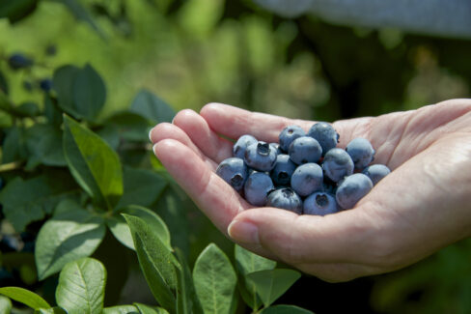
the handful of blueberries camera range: 34 cm
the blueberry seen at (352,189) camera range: 32 cm
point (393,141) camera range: 36 cm
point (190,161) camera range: 30 cm
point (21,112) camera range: 35 cm
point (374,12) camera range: 43 cm
